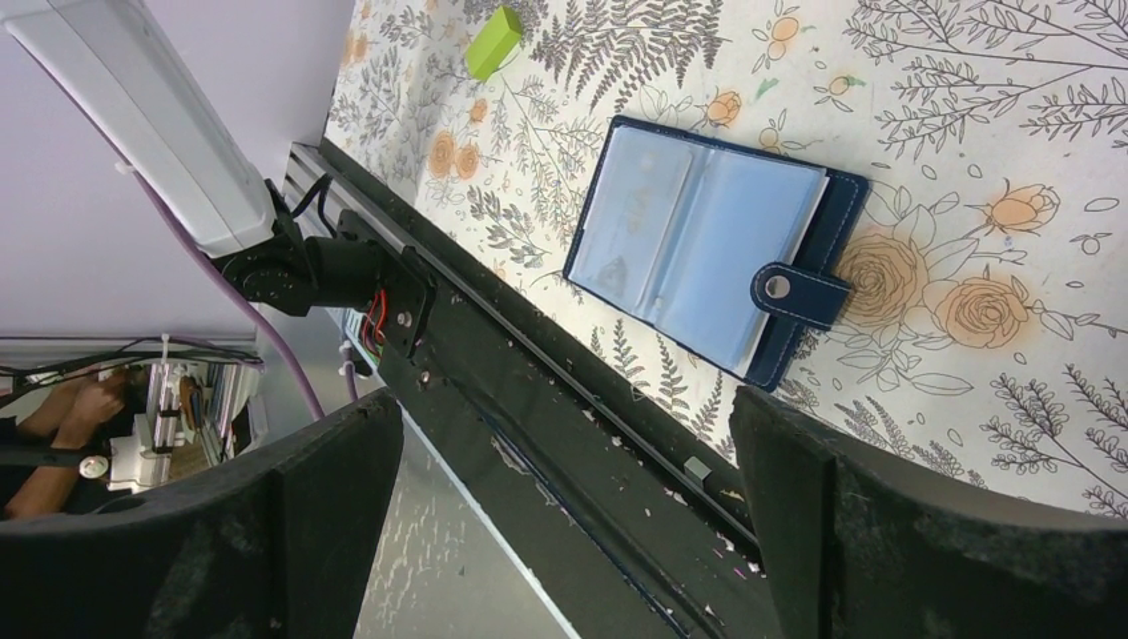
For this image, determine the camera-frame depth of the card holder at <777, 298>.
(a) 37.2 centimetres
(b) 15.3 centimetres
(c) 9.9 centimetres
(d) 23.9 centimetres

d

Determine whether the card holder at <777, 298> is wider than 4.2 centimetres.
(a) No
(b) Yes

b

